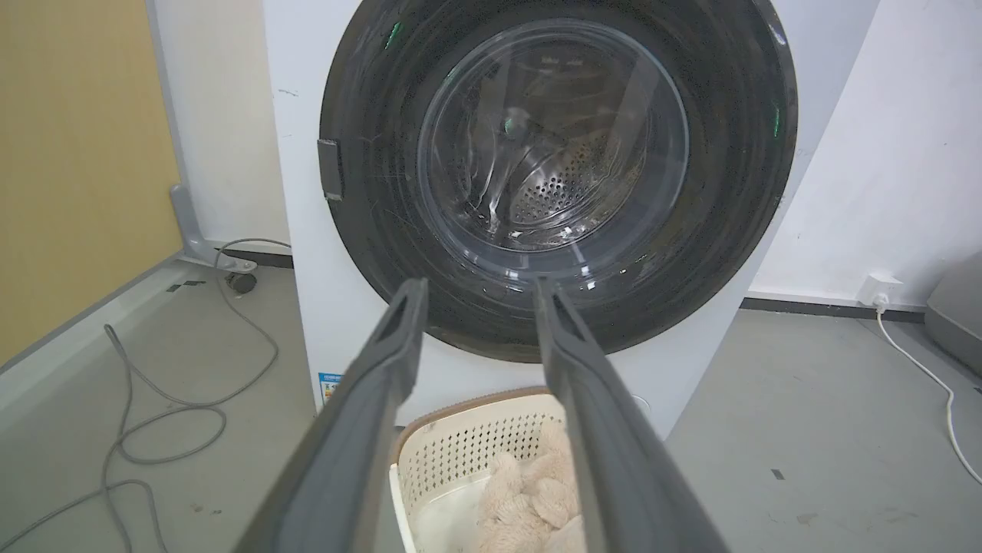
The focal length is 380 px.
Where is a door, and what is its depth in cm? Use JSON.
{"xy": [736, 154], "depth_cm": 39.4}
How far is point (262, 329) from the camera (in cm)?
88.2
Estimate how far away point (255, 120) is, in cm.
91.6
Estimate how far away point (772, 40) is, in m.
0.321
